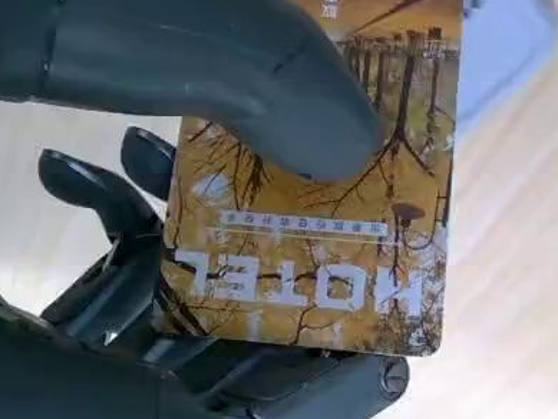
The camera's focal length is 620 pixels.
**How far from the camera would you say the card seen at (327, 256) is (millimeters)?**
Approx. 118 millimeters.

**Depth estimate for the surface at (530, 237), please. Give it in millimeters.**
Approx. 224 millimeters.

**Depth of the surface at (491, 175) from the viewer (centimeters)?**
Approx. 20.4 centimeters.

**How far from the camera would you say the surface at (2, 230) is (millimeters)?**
Approx. 214 millimeters.

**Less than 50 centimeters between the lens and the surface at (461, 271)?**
Yes.

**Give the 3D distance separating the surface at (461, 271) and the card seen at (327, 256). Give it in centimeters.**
Approx. 13.0 centimeters.

